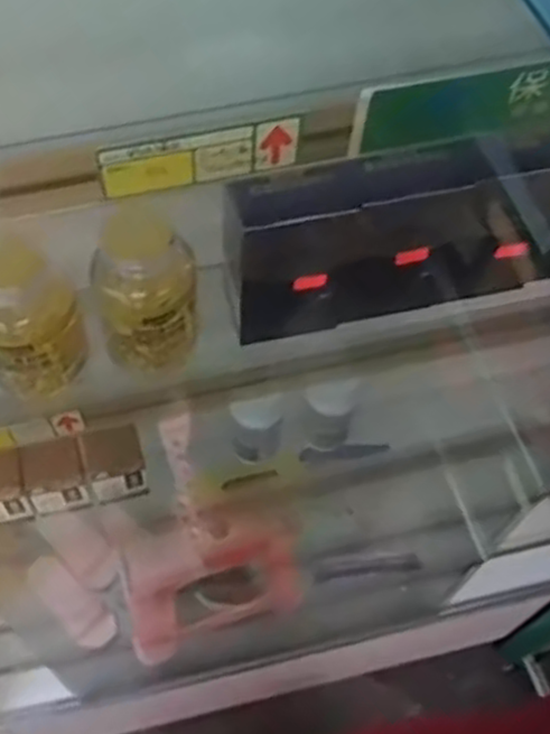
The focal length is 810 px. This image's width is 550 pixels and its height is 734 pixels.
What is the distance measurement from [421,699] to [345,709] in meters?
0.17

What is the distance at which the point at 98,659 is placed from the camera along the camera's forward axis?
1858mm

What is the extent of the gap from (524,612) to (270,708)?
0.59m

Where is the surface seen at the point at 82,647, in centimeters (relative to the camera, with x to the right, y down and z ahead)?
(-43.7, 62.5, 184.6)

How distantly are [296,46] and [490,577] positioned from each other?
1.11m

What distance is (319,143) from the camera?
37.8 cm

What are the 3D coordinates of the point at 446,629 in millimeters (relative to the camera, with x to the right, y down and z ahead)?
(341, 526, 1738)

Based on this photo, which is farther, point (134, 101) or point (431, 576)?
point (431, 576)

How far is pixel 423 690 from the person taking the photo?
1.86 m

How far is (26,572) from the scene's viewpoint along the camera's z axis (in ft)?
6.03

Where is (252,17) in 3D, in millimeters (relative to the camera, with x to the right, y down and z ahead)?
(-21, -324, 725)

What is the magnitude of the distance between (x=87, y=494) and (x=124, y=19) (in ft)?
1.49

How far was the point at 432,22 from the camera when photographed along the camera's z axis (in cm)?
67.1

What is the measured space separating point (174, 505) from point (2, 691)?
1.432ft

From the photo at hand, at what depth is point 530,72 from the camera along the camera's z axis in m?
0.37

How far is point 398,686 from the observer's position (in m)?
1.85

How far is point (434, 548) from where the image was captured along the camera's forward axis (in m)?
1.45

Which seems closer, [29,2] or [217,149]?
[217,149]

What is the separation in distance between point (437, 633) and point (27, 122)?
4.425 feet

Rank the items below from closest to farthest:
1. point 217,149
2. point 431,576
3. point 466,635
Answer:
point 217,149 → point 431,576 → point 466,635

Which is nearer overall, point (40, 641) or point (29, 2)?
point (29, 2)

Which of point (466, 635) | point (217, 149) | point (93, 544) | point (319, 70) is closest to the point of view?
point (217, 149)

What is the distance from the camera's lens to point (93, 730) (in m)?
1.77
